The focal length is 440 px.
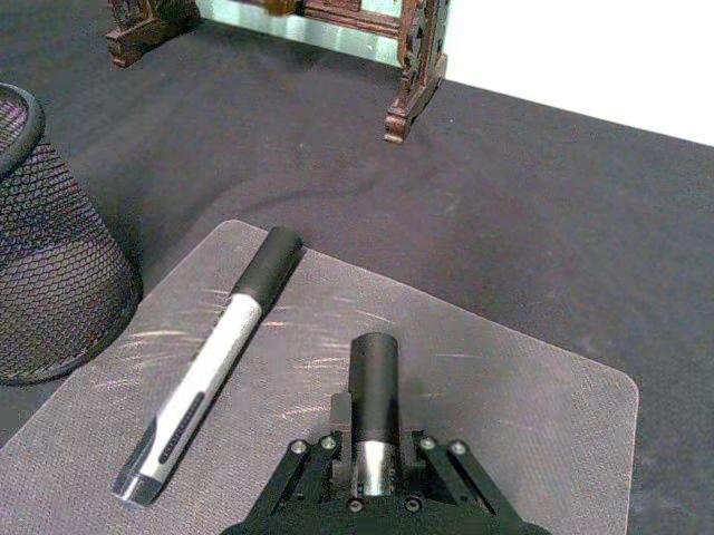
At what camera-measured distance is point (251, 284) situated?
0.674ft

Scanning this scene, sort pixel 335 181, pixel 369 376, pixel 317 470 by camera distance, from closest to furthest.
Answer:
1. pixel 317 470
2. pixel 369 376
3. pixel 335 181

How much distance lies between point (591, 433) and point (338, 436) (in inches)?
4.52

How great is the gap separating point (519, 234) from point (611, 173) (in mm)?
94

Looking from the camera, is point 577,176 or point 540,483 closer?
point 540,483

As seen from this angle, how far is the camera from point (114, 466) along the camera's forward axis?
6.76 inches

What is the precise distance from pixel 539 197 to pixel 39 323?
0.270 m

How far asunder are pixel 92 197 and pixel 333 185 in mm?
149

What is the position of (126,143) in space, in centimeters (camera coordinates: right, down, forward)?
(-16.0, -8.7, 30.6)

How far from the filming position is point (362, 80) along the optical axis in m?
0.360

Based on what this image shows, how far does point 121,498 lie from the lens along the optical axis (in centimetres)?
15.5

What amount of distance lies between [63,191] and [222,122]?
0.561ft

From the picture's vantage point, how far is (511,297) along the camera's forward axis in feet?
0.745

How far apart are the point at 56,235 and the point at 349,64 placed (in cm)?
28.8

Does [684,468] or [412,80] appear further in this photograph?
[412,80]

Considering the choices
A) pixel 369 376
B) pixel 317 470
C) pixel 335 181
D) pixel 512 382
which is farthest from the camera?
pixel 335 181

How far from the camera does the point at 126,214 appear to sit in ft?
0.857

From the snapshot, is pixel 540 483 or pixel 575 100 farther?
pixel 575 100

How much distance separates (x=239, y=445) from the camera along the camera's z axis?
178 mm

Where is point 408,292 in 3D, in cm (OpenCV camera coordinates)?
(2.8, 1.3, 22.7)

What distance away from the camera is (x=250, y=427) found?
0.598 feet

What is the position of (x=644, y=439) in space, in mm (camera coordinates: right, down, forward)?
(122, 73, 183)

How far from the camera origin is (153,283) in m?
0.229
